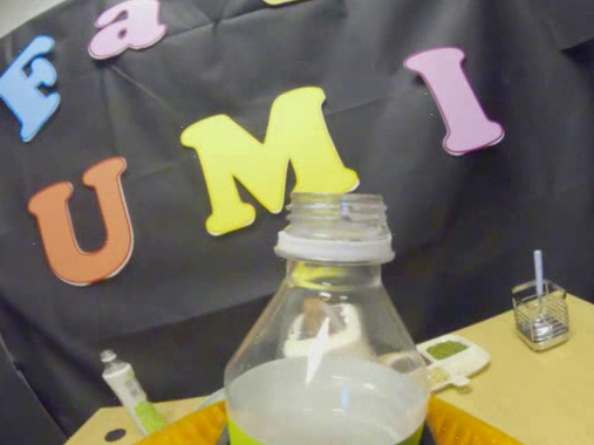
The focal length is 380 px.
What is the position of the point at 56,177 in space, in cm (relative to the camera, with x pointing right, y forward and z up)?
(-60.6, 80.6, 14.1)

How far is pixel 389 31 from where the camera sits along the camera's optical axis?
77.0cm

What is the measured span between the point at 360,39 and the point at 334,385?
0.89m

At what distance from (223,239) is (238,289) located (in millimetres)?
124

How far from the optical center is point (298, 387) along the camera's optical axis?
0.09 metres

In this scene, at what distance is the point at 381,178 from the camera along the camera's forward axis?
2.491ft

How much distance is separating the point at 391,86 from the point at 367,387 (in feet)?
2.66

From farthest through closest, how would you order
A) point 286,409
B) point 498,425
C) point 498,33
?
point 498,33, point 498,425, point 286,409

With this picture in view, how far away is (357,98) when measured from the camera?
30.68 inches

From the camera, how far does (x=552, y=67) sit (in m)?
0.71

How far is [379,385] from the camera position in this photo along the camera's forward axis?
8.9cm

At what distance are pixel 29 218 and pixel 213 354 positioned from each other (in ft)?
2.01

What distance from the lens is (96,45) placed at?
821 millimetres

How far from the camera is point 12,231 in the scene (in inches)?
30.48

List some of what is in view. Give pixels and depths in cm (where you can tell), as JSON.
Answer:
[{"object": "clear plastic bottle", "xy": [325, 403]}, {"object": "green panel", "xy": [452, 356], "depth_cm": 57.1}, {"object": "small tube", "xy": [128, 390], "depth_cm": 55.0}, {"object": "small clear glass cup", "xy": [540, 315]}]

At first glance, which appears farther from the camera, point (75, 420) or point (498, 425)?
point (75, 420)

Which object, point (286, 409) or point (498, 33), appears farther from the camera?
point (498, 33)

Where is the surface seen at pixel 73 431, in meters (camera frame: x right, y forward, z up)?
(-0.641, 0.749, -0.649)
